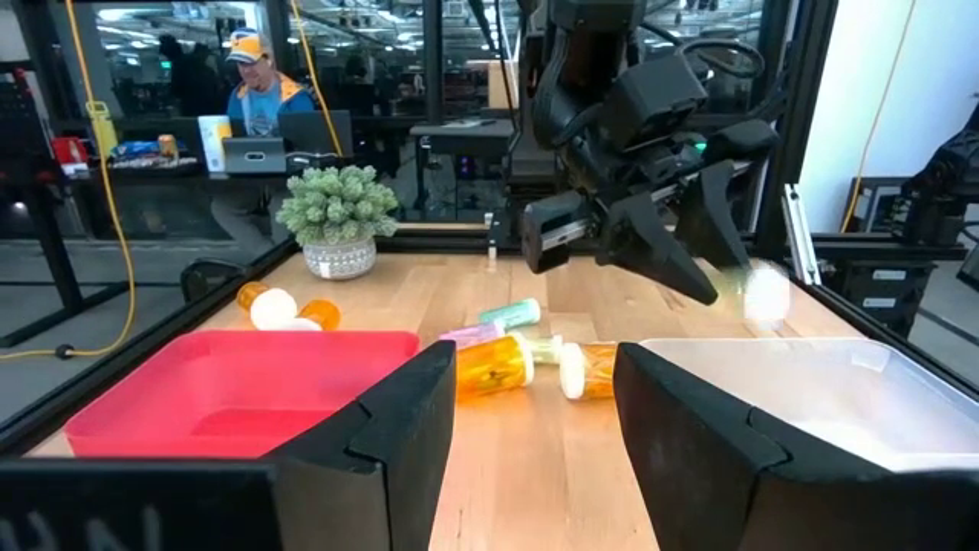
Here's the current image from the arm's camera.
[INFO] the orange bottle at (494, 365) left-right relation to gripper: Left
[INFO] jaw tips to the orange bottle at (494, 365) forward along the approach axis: 10.3 inches
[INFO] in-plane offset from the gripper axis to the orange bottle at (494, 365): Left 0.4 inches, down 5.8 inches
